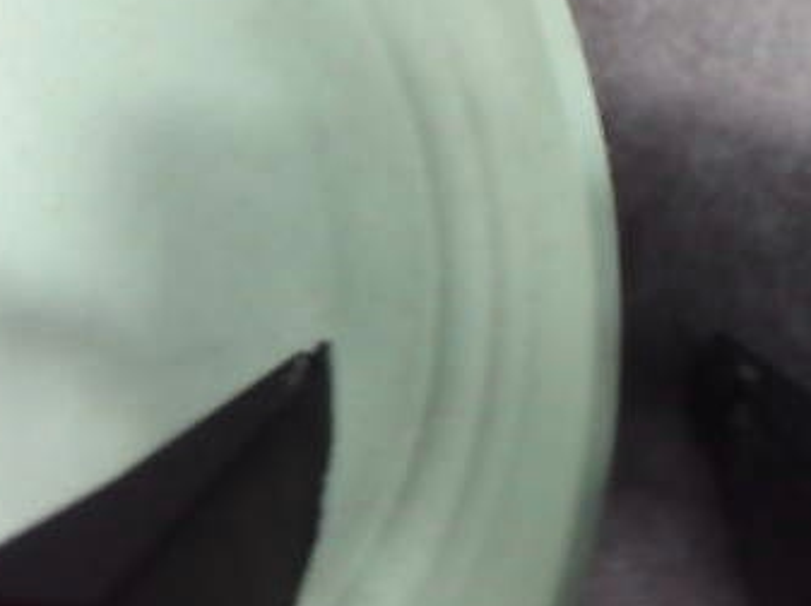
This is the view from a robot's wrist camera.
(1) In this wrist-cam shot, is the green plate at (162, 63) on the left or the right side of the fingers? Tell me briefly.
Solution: It's left for the green plate.
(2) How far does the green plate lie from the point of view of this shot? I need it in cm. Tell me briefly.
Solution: Around 15.0 centimetres.
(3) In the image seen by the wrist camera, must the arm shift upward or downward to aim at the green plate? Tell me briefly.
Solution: Camera frame says up.
